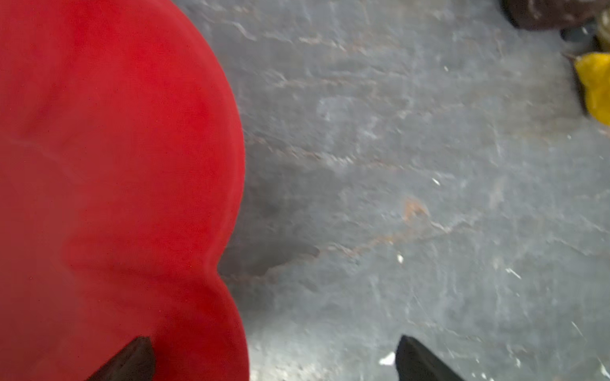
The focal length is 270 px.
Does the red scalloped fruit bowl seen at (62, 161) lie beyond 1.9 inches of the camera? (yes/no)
Yes.

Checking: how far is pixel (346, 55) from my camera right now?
6.3 inches, roughly.

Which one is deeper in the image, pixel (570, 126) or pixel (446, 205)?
Probably pixel (570, 126).

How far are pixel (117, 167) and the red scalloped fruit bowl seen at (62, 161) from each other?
~0.8 inches

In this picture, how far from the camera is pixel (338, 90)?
That's 6.1 inches.

